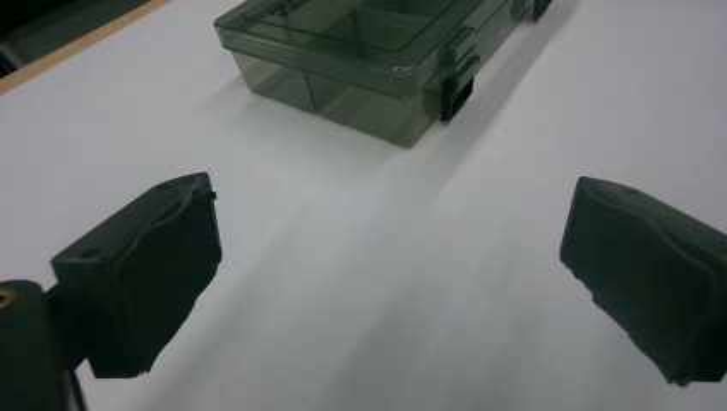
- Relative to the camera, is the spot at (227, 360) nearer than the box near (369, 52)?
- yes
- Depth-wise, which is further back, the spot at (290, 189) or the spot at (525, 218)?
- Comparing the spot at (290, 189) with the spot at (525, 218), the object at greater depth is the spot at (290, 189).
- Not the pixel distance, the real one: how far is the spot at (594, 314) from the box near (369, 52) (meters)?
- Measured point to point, the spot at (594, 314) and the box near (369, 52) are 0.135 meters apart.
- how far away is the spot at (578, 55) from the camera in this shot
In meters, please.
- In this image, the depth of the spot at (578, 55) is roughly 0.215 meters.
